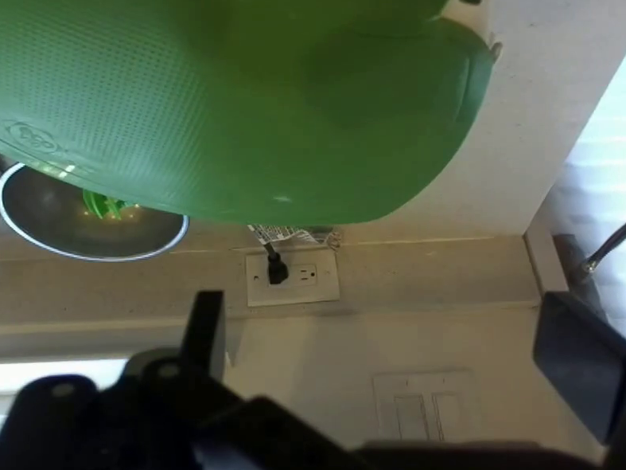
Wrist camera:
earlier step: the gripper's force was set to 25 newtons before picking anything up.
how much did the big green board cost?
i can't tell its price from the photo.
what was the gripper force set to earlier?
it was set to 25 newtons.
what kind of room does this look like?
it looks like a kitchen, with a light-coloured counter against the wall.
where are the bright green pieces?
they're in the dark round pan or bowl on the left.
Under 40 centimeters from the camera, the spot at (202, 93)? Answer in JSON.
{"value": true}
